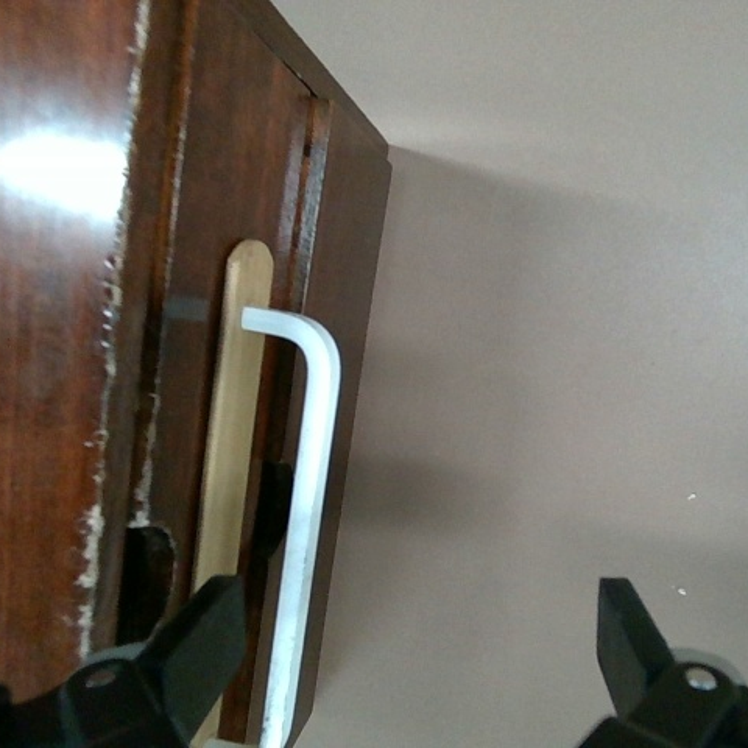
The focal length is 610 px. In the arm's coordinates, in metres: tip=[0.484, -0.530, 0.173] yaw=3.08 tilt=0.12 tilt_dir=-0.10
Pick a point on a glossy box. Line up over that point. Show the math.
Glossy box: pixel (49, 173)
Going straight down, the gripper lands at: (478, 461)
Offset right in the picture ≈ -0.077 m
Offset up in the picture ≈ 0.112 m
Picture right, in the arm's axes = (cos(yaw), sin(yaw)) = (cos(3.08), sin(3.08)) = (-0.998, 0.062)
Picture up, in the arm's axes = (-sin(yaw), cos(yaw)) = (-0.062, -0.998)
Move = offset right × picture right + offset up × picture up = -0.077 × (-0.998, 0.062) + 0.112 × (-0.062, -0.998) = (0.070, -0.117) m
New position = tip + move = (0.484, -0.530) + (0.070, -0.117) = (0.554, -0.647) m
Length of the move = √(0.070² + (-0.117)²) = 0.136 m
Lined up before moving (within 0.02 m)? 0.136 ≥ 0.02, so no
